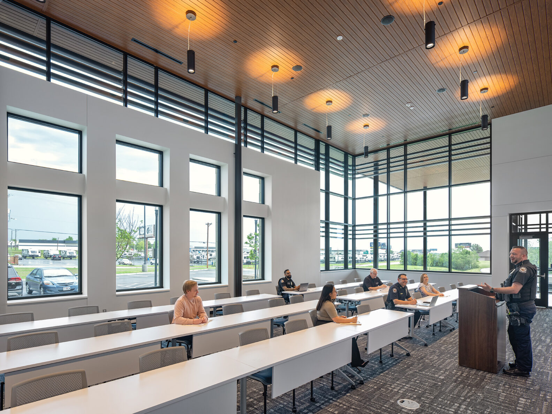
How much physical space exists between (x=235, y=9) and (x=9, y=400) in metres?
5.99

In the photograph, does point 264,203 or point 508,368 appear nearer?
point 508,368

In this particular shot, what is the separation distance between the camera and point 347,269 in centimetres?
1415

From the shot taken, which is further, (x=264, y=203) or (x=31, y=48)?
(x=264, y=203)

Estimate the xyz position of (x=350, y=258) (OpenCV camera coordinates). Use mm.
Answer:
(3106, 2144, 14344)

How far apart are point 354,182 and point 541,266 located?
6.94 metres

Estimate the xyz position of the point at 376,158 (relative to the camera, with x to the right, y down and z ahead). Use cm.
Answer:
(413, -201, 1412)

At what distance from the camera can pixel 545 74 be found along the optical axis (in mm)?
7891

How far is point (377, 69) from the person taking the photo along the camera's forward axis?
7707mm

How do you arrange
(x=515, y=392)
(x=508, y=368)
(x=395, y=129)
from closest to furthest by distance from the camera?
(x=515, y=392) → (x=508, y=368) → (x=395, y=129)

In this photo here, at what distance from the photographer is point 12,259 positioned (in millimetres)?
6027

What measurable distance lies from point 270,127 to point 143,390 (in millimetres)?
9487

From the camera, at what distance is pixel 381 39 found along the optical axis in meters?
6.59

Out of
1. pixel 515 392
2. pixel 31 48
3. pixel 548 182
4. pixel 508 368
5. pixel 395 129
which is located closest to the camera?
pixel 515 392

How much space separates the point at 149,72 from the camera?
8000 mm

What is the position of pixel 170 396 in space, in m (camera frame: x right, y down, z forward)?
(-0.71, 1.27, 2.30)

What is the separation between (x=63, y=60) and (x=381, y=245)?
38.8 feet

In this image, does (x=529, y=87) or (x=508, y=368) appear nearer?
(x=508, y=368)

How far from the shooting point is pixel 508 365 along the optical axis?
198 inches

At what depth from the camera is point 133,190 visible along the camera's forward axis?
7.51 meters

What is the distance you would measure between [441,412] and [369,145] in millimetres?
11083

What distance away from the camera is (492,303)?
4699mm

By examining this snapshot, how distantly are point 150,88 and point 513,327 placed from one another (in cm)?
832
